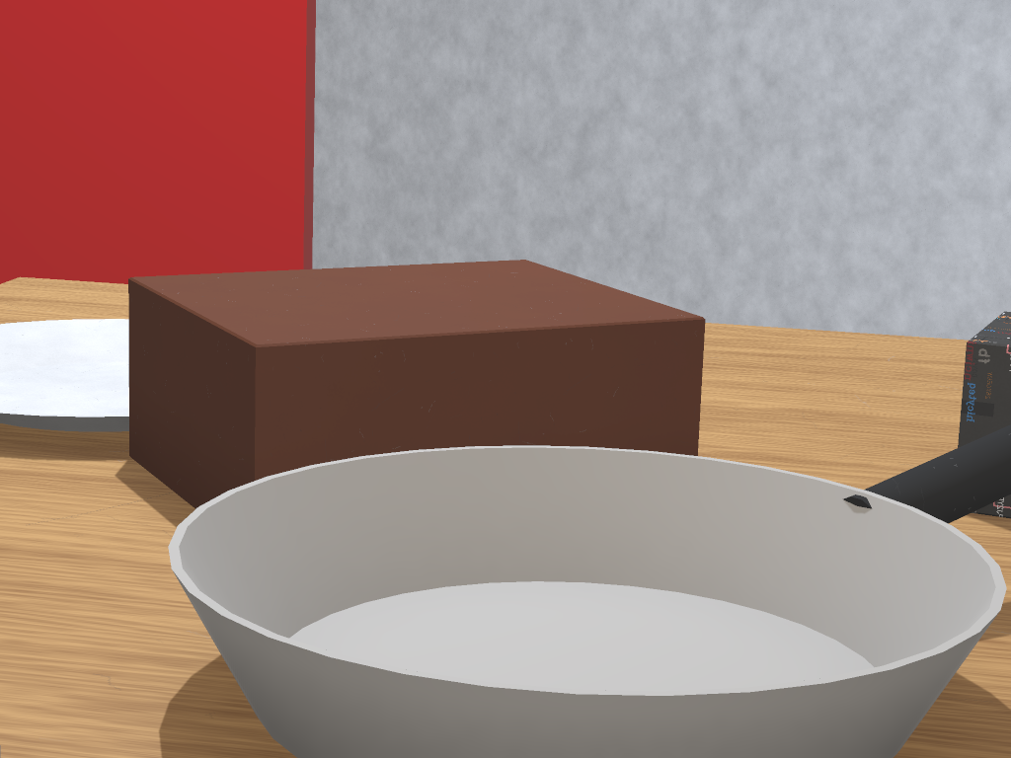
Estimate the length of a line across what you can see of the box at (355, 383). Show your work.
Real size ≈ 23.6 cm
Opposite edges: (130, 394), (702, 368)
Apparent size = √((702 − 130)² + (394 − 368)²) = 573 px
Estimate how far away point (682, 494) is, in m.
0.69
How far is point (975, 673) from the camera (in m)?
0.62
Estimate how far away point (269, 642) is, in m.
0.50
